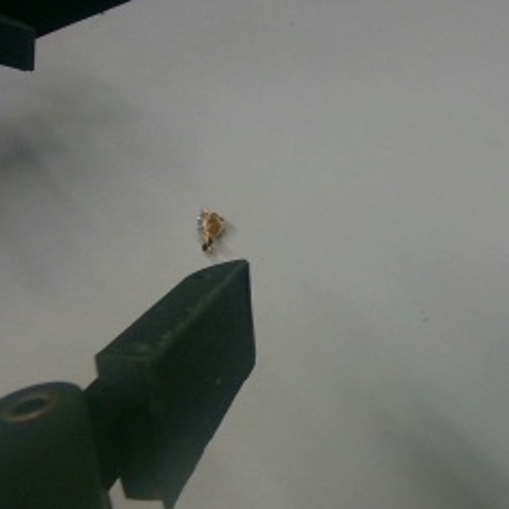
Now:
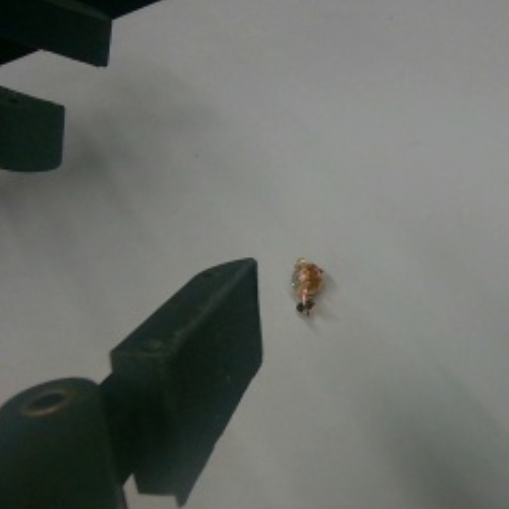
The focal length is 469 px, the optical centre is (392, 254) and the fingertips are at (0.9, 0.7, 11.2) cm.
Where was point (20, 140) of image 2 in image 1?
out of view
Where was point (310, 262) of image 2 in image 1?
[212, 212]
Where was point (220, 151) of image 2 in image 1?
[142, 139]
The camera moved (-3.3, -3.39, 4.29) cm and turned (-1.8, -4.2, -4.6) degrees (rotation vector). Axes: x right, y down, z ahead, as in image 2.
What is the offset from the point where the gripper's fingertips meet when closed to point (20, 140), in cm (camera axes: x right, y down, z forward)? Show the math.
Same point in image 1: out of view, so can't triangulate
Depth by eye ≈ 14.0 cm
Right of the camera = (x − centre x) × depth / focal length = (20 − 392) × 14.0 / 469 = -11.1 cm
Down from the camera = (y − centre y) × depth / focal length = (140 − 254) × 14.0 / 469 = -3.4 cm
From the fingertips = (right, down, depth) − fingertips = (-11.1, -3.4, 14.0) − (0.9, 0.7, 11.2) = (-12.0, -4.1, 2.8) cm
Between the fingers? no
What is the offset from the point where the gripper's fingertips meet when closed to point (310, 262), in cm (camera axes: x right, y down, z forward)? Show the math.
Same point in image 1: (212, 212)
Lens distortion: small
With the camera's turn undone = (212, 212) rotated by (1.8, 4.2, 4.6) degrees = (254, 186)
Parallax in y = 186 − 262 = -76 px
Pixels from centre = 186 − 254 = -68 px
Depth = (focal length × move down − pixels from centre × move ahead) / parallax = (469 × (-3.39) − (-68) × 4.29) / (-76) = (-1589.91 − (-291.72)) / (-76) = -1298.19 / (-76) = 17.1 cm
Right of the camera = (x − centre x) × depth / focal length = (310 − 392) × 17.1 / 469 = -3.0 cm
Down from the camera = (y − centre y) × depth / focal length = (262 − 254) × 17.1 / 469 = 0.3 cm
From the fingertips = (right, down, depth) − fingertips = (-3.0, 0.3, 17.1) − (0.9, 0.7, 11.2) = (-3.9, -0.4, 5.9) cm
Between the fingers? no
